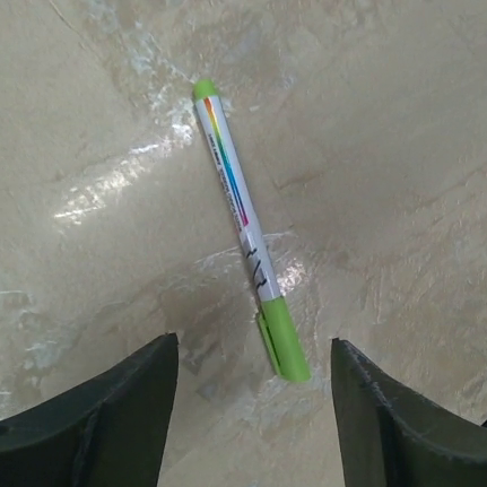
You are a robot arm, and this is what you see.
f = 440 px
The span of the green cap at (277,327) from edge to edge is 16 mm.
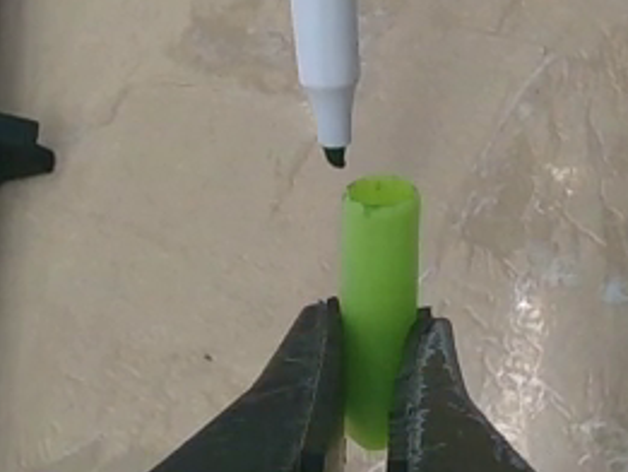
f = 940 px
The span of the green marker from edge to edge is 10 mm.
